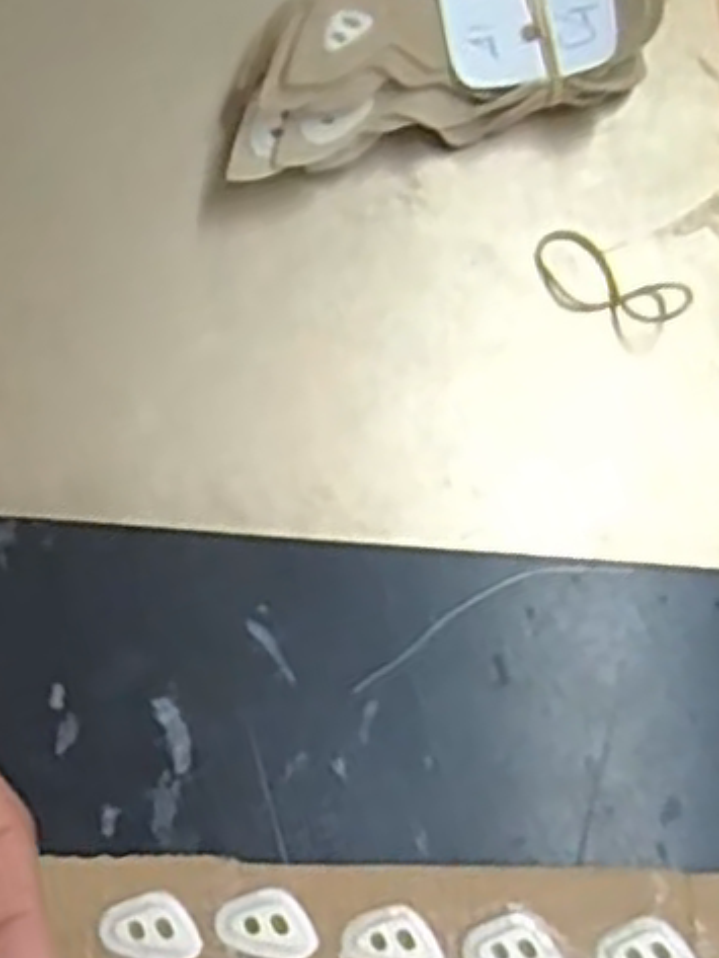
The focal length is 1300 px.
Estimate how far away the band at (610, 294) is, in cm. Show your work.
Endpoints: (535, 246), (683, 317)
Physical size ≈ 5.1 cm
Apparent size = √((683 − 535)² + (317 − 246)²) = 164 px
Distance from the camera = focal length × physical size ÷ apparent size = 1300 × 5.1 ÷ 164 = 40.4 cm
